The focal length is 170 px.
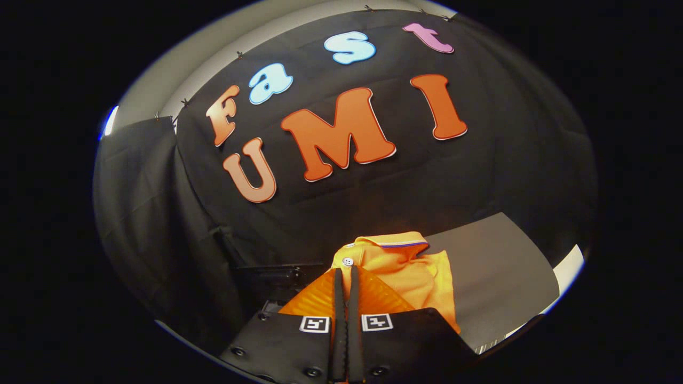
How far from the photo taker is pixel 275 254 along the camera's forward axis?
96.4 cm

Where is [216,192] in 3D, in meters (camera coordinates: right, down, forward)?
(-0.810, -0.048, 0.869)

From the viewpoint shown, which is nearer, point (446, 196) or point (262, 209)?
point (446, 196)

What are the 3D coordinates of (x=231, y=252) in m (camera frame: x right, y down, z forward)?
(-0.715, 0.381, 0.866)

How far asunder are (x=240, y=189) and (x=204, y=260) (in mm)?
549

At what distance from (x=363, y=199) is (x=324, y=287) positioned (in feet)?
2.007

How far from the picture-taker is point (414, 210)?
0.689m

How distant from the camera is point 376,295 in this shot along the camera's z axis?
0.311 ft

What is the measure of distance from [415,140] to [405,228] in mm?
425

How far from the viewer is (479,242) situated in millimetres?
261

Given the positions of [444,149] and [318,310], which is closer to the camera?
[318,310]

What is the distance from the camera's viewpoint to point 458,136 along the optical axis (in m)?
0.535

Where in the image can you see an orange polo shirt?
(411, 272)

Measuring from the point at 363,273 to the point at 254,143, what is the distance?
2.600ft

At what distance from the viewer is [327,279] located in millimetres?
116

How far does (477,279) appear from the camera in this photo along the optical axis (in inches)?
7.53

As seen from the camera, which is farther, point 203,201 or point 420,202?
point 203,201

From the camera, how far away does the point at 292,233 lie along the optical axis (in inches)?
33.59
